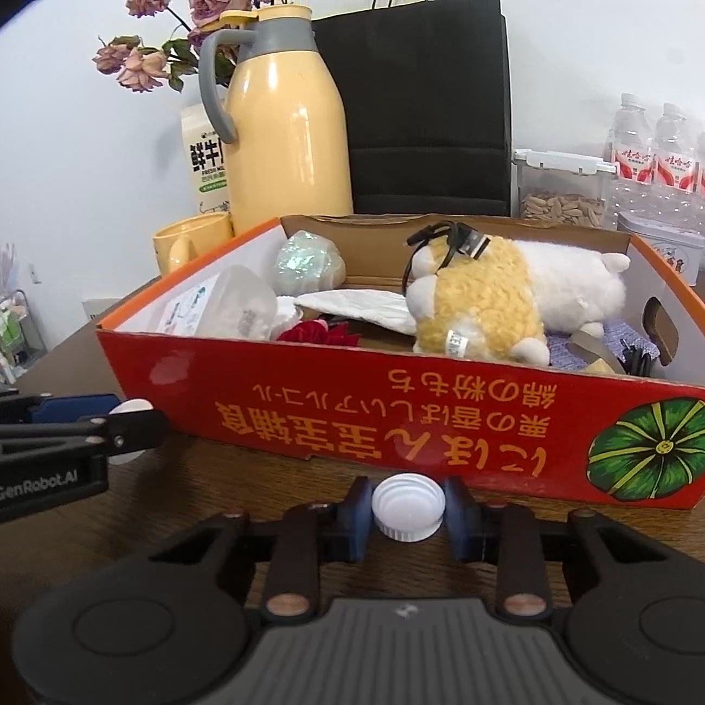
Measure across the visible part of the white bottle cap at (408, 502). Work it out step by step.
Actual span ≈ 2.3 cm
Opposite edges: (408, 473), (408, 542)
Apparent span = 542 - 473 = 69 px
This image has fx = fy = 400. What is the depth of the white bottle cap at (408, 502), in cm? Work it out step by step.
Depth = focal length * actual span / apparent span = 400 * 2.3 / 69 = 13.3 cm
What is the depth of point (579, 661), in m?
0.042
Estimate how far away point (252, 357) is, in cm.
15.2
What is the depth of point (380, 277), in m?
0.364
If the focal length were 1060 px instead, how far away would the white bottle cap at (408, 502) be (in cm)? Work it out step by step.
Depth = focal length * actual span / apparent span = 1060 * 2.3 / 69 = 35.3 cm
